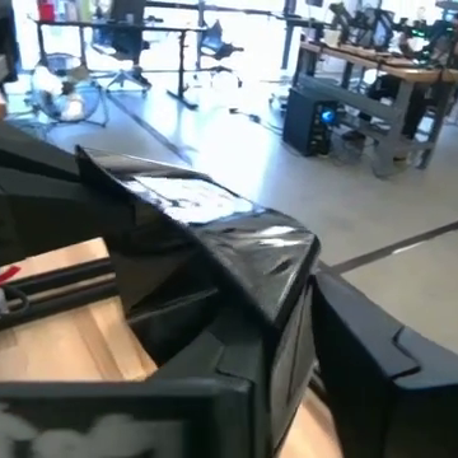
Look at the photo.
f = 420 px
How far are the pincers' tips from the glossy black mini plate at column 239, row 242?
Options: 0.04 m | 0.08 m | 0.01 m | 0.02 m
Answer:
0.02 m
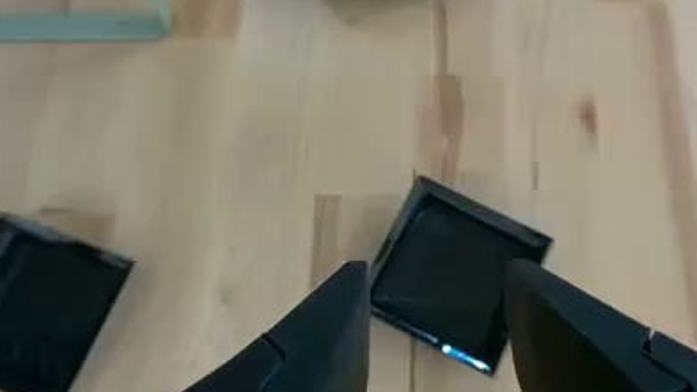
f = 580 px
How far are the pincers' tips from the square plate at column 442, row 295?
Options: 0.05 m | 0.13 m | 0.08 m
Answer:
0.13 m
